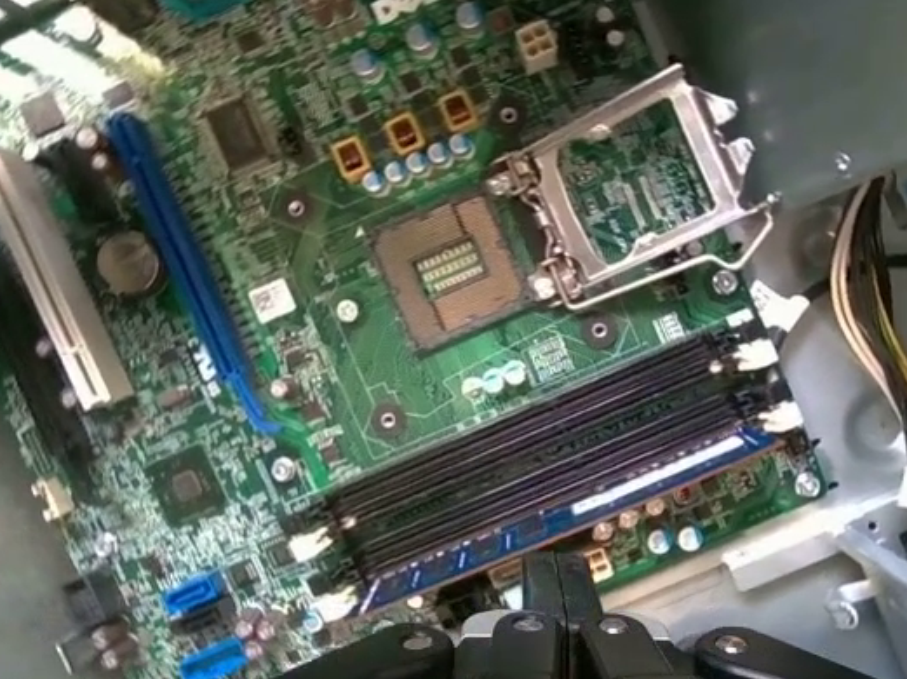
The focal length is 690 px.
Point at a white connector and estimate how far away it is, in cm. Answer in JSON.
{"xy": [535, 37], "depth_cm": 20.7}
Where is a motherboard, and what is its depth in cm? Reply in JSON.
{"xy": [326, 347], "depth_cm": 22.5}
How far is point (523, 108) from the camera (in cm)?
21.9
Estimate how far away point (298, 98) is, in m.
0.220
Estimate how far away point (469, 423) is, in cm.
22.6
